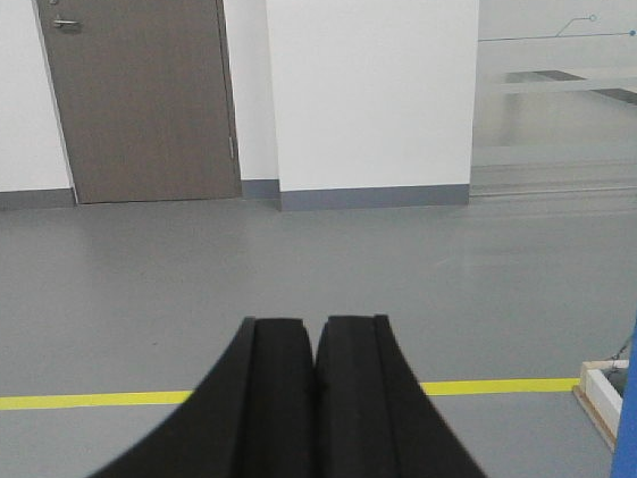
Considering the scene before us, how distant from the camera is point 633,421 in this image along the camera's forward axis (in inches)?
22.39

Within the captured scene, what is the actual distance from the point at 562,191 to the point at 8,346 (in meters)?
2.603

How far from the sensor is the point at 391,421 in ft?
0.292

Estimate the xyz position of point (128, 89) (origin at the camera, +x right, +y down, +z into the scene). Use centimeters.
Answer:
(-98.4, -77.9, 288.7)

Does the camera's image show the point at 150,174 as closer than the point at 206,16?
No

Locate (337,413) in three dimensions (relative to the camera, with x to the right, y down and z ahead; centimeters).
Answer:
(0.3, 2.8, 9.1)

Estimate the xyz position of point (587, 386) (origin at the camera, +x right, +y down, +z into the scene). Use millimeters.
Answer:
(681, 373, 1460)

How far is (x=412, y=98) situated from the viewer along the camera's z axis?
8.750 feet

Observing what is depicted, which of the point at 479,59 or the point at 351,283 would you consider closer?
the point at 351,283

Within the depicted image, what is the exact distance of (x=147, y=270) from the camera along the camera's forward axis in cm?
231.9

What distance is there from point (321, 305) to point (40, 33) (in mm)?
2050

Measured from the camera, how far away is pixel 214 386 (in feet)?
0.310

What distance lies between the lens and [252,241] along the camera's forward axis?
2.533 meters

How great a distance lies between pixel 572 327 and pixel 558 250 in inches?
23.47

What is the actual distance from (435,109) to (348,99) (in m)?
0.424

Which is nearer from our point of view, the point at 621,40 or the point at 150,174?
the point at 621,40

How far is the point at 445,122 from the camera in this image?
2.712 metres

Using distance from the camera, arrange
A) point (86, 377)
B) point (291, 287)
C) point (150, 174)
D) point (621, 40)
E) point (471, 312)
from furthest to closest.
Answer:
1. point (150, 174)
2. point (621, 40)
3. point (291, 287)
4. point (471, 312)
5. point (86, 377)

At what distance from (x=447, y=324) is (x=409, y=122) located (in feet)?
3.976

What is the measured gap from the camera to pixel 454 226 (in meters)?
2.592

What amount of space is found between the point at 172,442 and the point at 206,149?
3029 millimetres

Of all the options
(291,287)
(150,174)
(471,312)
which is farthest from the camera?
(150,174)

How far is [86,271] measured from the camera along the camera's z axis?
2335 millimetres
